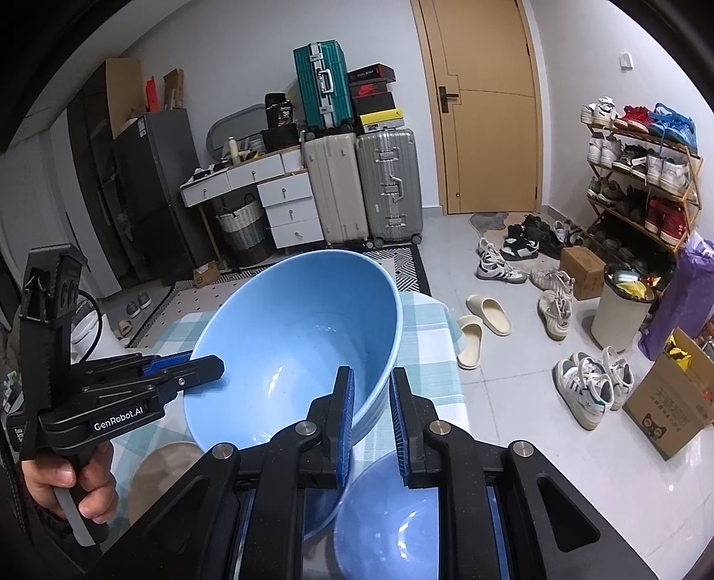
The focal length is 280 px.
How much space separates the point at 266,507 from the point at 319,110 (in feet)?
6.480

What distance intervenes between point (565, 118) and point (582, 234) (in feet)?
3.568

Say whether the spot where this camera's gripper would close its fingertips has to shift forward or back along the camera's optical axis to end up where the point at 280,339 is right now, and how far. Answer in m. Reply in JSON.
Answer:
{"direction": "forward", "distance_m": 0.089}

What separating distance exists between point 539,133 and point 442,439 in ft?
9.351

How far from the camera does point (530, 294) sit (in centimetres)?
131.6

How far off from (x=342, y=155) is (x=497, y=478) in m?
1.878

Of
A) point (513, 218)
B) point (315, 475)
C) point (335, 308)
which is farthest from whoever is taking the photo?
point (513, 218)

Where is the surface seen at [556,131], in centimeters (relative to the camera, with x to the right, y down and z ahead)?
(167.7, -158.9, 164.1)

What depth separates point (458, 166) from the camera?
2.120 metres

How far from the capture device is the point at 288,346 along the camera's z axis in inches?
8.51

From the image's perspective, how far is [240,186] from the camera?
1702 mm

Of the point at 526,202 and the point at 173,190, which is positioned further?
the point at 526,202

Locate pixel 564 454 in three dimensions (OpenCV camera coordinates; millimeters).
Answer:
(652, 495, 644)

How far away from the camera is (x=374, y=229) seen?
1935 millimetres

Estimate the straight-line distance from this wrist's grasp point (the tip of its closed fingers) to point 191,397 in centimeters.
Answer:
13.7

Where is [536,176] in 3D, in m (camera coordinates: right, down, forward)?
(1.616, -1.281, 2.075)

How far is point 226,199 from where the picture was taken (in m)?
2.050

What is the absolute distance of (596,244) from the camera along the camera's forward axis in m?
1.238

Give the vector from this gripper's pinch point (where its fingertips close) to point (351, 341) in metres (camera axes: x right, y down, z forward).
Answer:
(-0.015, -0.011, 0.072)

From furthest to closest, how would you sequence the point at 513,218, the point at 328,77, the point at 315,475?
1. the point at 513,218
2. the point at 328,77
3. the point at 315,475

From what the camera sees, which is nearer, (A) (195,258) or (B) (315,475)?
(B) (315,475)

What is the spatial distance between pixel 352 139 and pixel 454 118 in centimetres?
101.7

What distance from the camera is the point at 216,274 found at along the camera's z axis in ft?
6.723

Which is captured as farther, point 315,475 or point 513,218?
point 513,218

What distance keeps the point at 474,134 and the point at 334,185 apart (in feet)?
4.443

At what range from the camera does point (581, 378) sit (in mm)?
729

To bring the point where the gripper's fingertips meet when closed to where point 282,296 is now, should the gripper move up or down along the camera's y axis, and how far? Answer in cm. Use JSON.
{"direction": "up", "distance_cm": 4.6}
